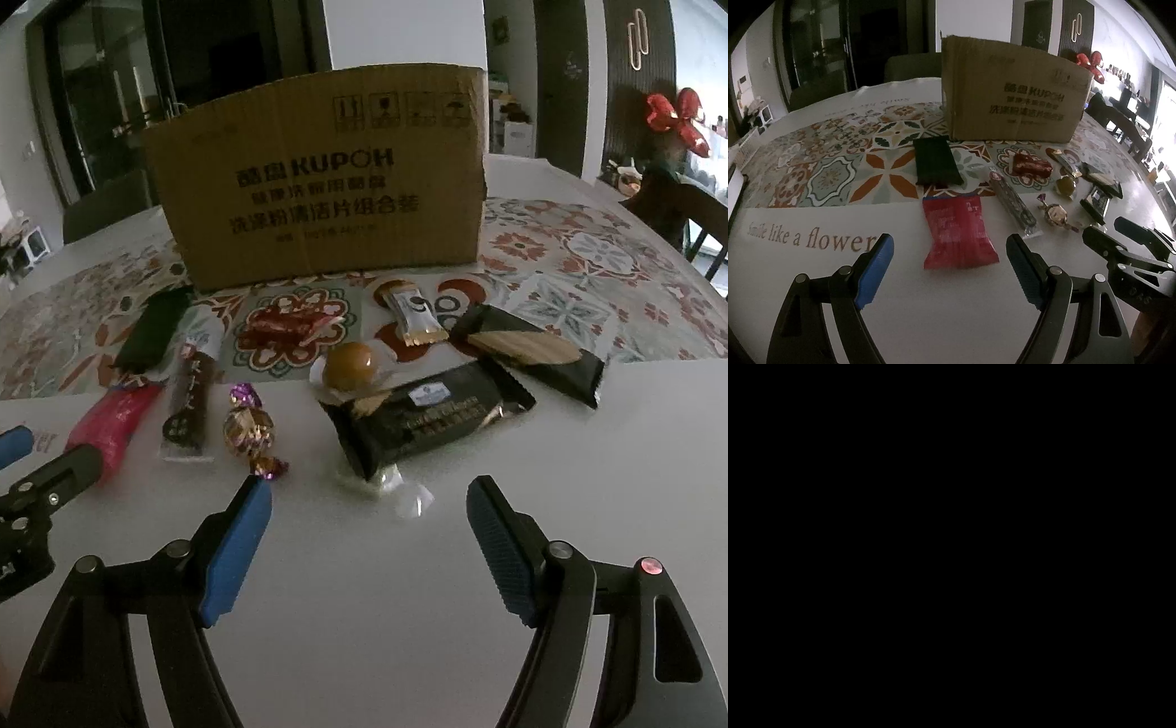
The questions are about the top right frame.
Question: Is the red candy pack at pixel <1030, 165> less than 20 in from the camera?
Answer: Yes.

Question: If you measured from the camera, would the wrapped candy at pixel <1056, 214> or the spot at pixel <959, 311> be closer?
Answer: The spot at pixel <959, 311>.

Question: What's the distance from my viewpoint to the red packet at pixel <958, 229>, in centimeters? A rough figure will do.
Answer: Approximately 13 cm.

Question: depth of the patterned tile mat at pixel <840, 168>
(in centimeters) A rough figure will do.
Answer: Approximately 21 cm.

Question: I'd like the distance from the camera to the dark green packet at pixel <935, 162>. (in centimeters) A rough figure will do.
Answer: Approximately 20 cm.

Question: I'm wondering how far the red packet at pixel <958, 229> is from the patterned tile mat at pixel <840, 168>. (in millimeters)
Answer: Approximately 191 mm.

